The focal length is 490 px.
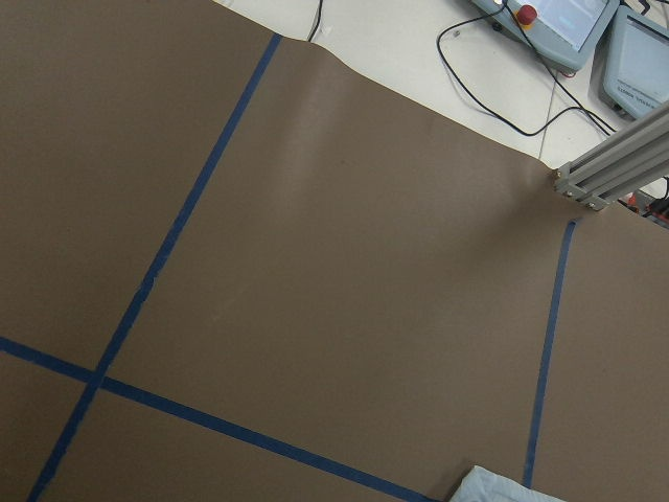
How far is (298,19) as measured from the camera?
687 millimetres

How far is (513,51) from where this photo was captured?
0.789m

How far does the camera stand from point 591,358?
1.713ft

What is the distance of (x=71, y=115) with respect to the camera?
0.449m

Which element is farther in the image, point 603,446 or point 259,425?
point 603,446

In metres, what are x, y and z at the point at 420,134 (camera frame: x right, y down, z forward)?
(0.097, -0.136, 0.553)

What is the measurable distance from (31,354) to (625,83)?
905mm

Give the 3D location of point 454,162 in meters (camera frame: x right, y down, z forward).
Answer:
(0.136, -0.104, 0.554)

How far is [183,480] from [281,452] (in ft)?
0.264

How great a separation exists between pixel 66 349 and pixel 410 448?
1.002ft

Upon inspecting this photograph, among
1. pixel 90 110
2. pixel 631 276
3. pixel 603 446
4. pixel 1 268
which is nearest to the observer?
pixel 1 268

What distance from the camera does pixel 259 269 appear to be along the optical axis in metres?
0.454

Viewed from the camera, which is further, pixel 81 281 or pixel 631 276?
pixel 631 276

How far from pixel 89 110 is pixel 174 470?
33.0 centimetres

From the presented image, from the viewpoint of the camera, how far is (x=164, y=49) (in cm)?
49.6

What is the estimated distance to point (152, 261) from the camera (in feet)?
1.409

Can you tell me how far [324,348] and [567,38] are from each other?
2.220 feet

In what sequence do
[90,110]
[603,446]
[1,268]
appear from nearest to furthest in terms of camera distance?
[1,268] → [90,110] → [603,446]

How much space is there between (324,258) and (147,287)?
0.163 metres

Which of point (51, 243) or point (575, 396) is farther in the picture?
point (575, 396)

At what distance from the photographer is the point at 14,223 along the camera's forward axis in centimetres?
40.8

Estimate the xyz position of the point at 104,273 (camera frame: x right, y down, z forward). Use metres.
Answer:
(-0.197, 0.017, 0.415)

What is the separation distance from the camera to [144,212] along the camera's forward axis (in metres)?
0.440
